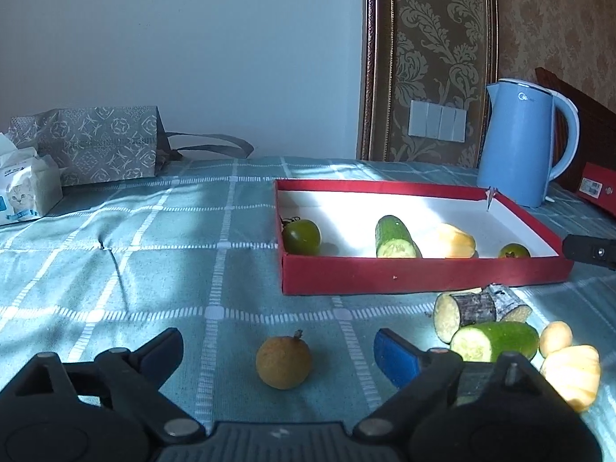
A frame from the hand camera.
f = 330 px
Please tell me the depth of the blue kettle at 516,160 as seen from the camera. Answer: 0.474 meters
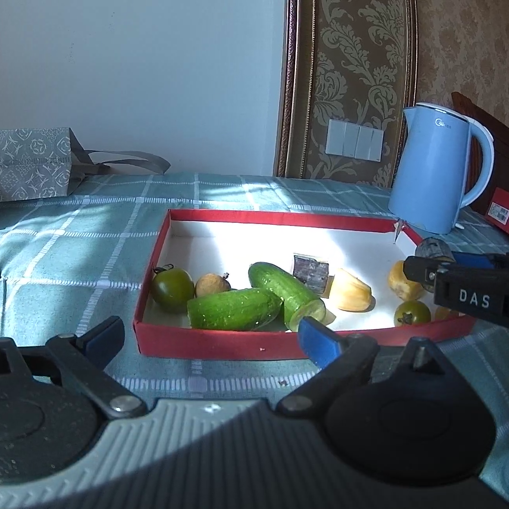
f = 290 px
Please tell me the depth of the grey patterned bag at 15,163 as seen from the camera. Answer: 0.411 meters
